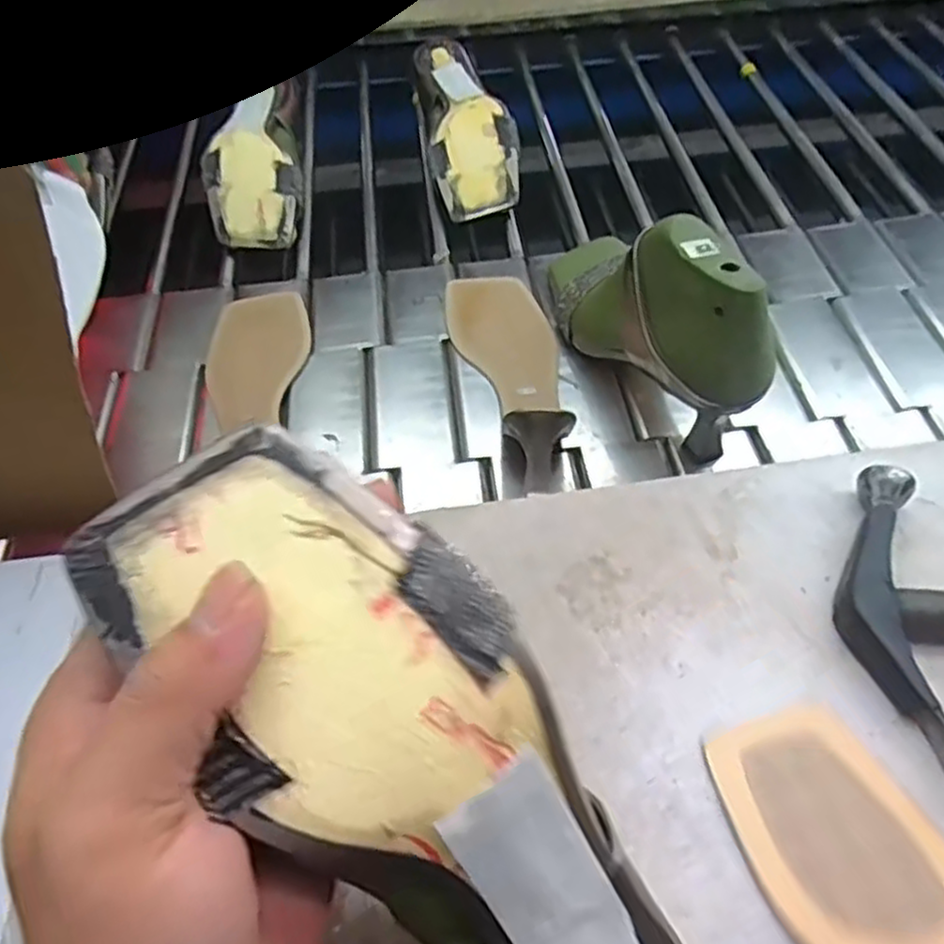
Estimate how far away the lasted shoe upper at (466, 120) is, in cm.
74.0
